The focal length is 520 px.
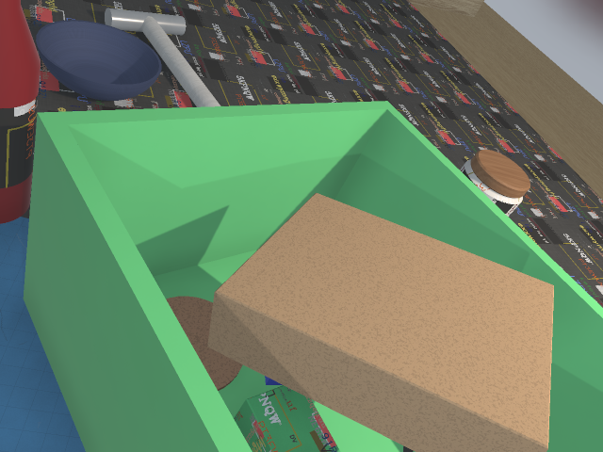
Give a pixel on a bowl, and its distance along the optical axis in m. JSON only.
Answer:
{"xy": [97, 59], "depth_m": 0.638}

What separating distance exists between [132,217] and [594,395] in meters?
0.355

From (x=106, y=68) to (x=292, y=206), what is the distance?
12.70 inches

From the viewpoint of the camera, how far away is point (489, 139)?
0.965 m

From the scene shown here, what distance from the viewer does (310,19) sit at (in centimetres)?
104.7

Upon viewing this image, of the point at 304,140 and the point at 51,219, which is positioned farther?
the point at 304,140

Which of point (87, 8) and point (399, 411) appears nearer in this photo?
point (399, 411)

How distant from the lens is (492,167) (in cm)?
59.6

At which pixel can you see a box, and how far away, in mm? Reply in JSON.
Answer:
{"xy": [394, 330], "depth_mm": 287}

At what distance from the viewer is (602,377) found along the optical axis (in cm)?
36.7

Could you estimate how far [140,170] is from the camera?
0.346m

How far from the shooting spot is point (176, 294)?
0.444 meters

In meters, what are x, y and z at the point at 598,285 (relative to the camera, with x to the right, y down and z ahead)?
(0.422, 0.085, 0.741)

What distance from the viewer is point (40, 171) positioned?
0.987ft

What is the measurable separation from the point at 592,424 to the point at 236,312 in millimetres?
280

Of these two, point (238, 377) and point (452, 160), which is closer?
point (238, 377)

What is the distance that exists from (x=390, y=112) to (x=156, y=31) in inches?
16.04

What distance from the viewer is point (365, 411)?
27.9 cm

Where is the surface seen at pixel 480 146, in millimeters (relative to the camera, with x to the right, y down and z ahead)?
(317, -141, 927)
